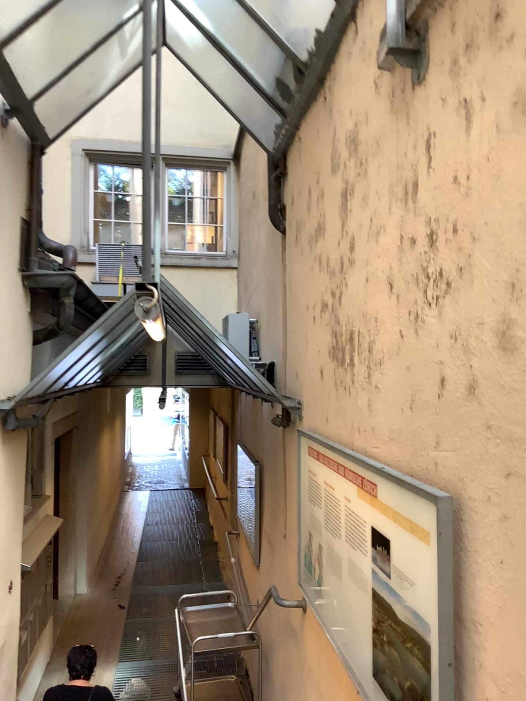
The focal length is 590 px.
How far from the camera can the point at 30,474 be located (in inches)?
157

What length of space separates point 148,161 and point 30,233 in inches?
97.6

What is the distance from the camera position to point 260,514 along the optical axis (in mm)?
4883

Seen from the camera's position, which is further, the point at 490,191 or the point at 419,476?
the point at 419,476

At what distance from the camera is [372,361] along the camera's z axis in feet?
7.38

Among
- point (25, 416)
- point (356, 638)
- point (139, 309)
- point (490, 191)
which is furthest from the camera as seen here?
point (25, 416)

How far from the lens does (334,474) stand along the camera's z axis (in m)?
2.56

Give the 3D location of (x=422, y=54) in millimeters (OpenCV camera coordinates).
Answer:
(484, -900, 1794)

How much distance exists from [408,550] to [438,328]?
68cm

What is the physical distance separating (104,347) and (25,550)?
155 cm

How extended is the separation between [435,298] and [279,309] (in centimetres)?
277

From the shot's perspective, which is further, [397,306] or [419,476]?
[397,306]

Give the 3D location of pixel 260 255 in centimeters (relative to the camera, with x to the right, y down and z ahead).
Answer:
(-3, -78, 486)

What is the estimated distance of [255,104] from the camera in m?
3.64

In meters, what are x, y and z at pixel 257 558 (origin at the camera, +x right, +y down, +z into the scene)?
(-0.05, 1.74, 4.86)

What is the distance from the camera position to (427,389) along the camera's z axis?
1.76 meters

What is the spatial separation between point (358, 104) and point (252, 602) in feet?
12.6

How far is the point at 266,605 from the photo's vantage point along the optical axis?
4496 millimetres

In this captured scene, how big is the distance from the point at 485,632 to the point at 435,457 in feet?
1.54

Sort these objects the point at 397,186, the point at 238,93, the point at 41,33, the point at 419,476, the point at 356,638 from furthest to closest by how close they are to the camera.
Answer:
the point at 238,93 > the point at 41,33 > the point at 356,638 > the point at 397,186 > the point at 419,476

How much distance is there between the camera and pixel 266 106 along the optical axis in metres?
3.65

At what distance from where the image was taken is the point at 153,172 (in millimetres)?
1615
